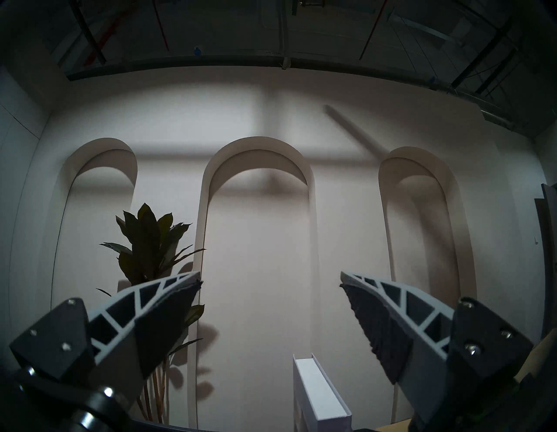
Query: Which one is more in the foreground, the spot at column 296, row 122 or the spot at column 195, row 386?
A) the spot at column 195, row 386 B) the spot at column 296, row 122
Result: A
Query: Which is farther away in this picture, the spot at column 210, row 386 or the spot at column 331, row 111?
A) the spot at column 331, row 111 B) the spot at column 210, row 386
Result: A
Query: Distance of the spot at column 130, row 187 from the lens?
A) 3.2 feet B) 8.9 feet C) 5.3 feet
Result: C
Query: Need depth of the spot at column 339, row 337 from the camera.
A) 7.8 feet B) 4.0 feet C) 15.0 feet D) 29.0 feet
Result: B
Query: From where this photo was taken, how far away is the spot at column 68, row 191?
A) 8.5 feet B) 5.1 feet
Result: B
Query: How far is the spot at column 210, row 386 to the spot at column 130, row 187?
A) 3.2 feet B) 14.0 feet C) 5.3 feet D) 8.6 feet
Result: C
